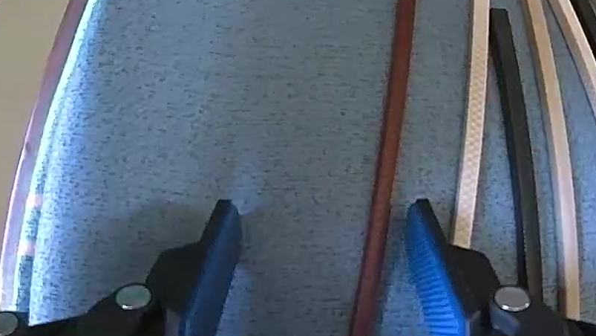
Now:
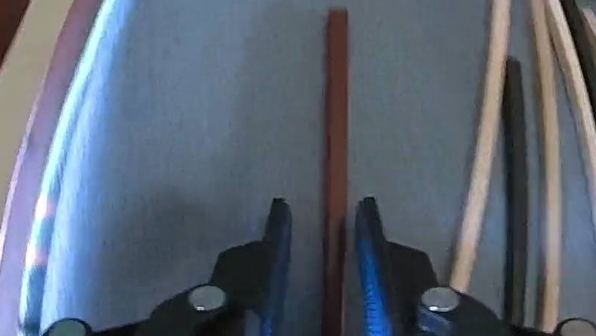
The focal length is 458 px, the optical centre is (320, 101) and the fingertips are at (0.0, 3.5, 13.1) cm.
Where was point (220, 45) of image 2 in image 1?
[196, 38]
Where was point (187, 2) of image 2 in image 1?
[158, 0]
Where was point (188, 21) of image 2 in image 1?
[161, 17]
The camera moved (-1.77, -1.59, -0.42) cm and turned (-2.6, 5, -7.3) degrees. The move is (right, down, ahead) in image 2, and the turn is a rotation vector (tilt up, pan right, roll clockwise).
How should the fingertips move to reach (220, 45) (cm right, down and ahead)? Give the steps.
Match in image 1: (196, 38)
Lens distortion: small
Without the rotation = (196, 38) rotated by (2.6, -5, 7.3) degrees = (162, -4)
Shift in x = 162 - 220 = -58 px
Pixels from centre = 162 - 320 = -158 px
Depth = (focal length * move right - pixels from centre * move ahead) / shift = (458 * (-1.77) - (-158) * (-0.42)) / (-58) = (-810.66 - 66.36) / (-58) = -877.02 / (-58) = 15.1 cm
Right of the camera = (x - centre x) * depth / focal length = (220 - 320) * 15.1 / 458 = -3.3 cm
Down from the camera = (y - centre y) * depth / focal length = (45 - 101) * 15.1 / 458 = -1.8 cm
Offset = (right, down, depth) - fingertips = (-3.3, -1.8, 15.1) - (0.0, 3.5, 13.1) = (-3.3, -5.3, 2.0) cm
Between the fingers? no
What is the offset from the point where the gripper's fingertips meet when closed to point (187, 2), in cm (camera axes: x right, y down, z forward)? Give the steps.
Match in image 1: (158, 0)
Lens distortion: small
Without the rotation = (158, 0) rotated by (2.6, -5, 7.3) degrees = (126, -49)
Shift in x = 126 - 187 = -61 px
Pixels from centre = 126 - 320 = -194 px
Depth = (focal length * move right - pixels from centre * move ahead) / shift = (458 * (-1.77) - (-194) * (-0.42)) / (-61) = (-810.66 - 81.48) / (-61) = -892.14 / (-61) = 14.6 cm
Right of the camera: about -4.5 cm
Down from the camera: about -3.3 cm
Offset = (right, down, depth) - fingertips = (-4.5, -3.3, 14.6) - (0.0, 3.5, 13.1) = (-4.5, -6.8, 1.5) cm
Between the fingers? no
